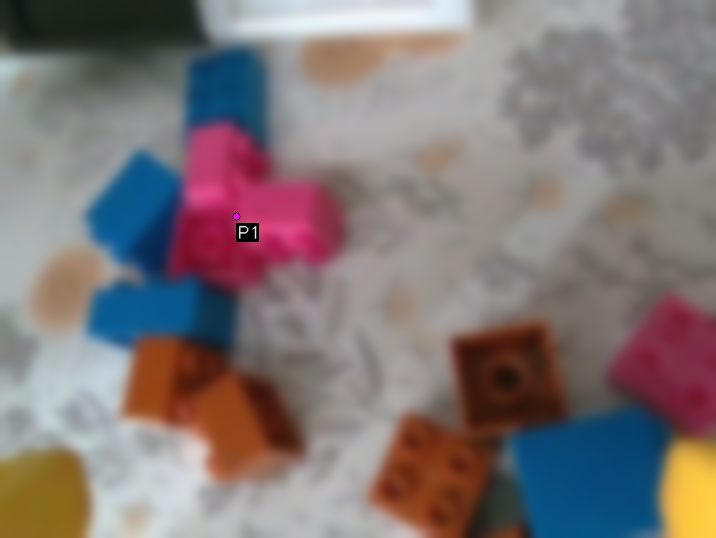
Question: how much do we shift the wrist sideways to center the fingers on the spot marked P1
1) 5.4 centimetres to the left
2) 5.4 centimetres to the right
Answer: 1

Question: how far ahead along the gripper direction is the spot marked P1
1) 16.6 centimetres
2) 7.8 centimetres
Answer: 1

